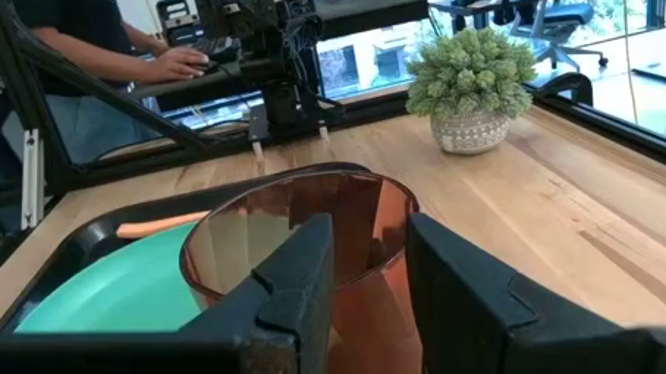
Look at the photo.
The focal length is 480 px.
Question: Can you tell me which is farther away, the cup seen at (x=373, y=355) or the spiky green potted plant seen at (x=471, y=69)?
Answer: spiky green potted plant

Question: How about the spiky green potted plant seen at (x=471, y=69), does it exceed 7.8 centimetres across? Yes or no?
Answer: yes

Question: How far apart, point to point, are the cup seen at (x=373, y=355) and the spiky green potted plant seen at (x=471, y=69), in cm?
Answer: 45.2

